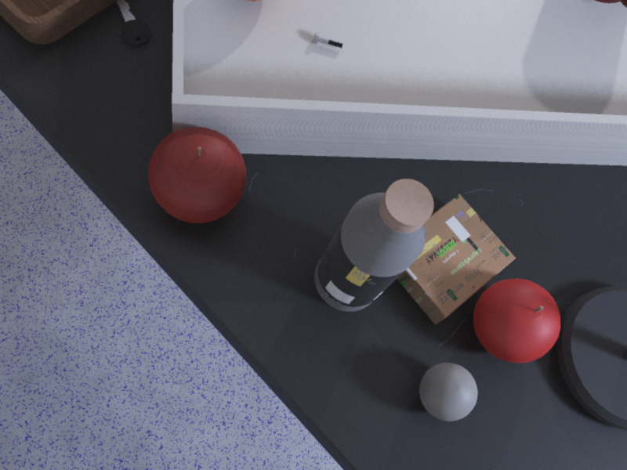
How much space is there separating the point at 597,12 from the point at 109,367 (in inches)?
43.31

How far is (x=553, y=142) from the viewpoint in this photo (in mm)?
583

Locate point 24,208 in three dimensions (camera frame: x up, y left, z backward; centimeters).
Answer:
(5.7, 62.4, -145.1)

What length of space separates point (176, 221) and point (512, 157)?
0.303 metres

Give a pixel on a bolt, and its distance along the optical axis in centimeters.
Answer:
(326, 41), 61.0 centimeters

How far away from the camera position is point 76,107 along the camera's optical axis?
0.552m

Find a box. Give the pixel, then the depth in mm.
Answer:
(454,260), 540 mm

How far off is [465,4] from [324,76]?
0.176m

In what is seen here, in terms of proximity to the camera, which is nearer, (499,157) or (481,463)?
(481,463)

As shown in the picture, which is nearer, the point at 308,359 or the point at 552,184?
the point at 308,359

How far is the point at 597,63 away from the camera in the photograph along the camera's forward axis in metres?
0.671

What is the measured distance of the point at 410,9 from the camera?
65.1 centimetres

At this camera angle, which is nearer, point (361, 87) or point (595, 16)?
point (361, 87)

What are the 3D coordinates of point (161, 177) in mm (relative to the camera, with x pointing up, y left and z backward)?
(42, 109, -485)

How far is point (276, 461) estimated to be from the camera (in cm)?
136.6

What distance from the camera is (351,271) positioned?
0.456 metres

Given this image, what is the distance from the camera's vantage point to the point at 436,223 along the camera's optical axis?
1.801 ft

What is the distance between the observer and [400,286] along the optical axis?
550 millimetres

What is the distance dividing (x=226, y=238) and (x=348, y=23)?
0.245 metres
